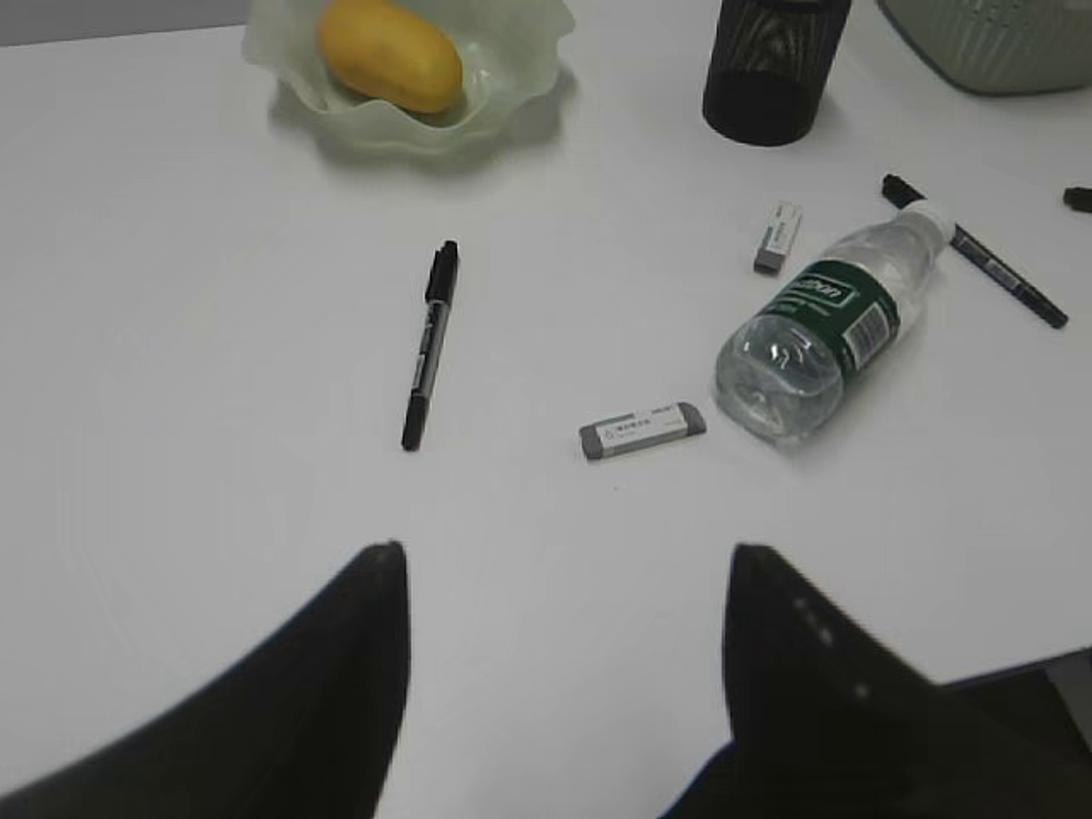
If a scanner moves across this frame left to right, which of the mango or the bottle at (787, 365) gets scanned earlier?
The mango
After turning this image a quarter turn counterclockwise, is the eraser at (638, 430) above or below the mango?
Above
